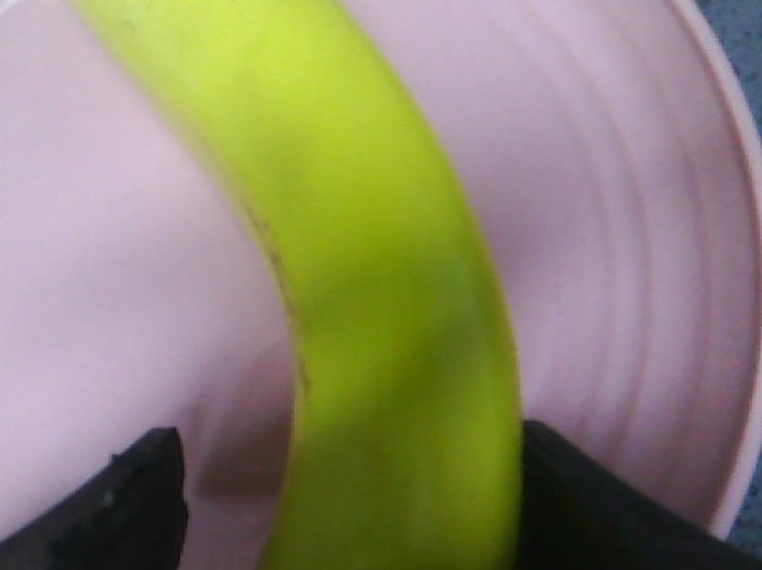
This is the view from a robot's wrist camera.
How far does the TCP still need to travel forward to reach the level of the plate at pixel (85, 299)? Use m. 0.037
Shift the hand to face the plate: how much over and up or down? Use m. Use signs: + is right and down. (-0.051, -0.024)
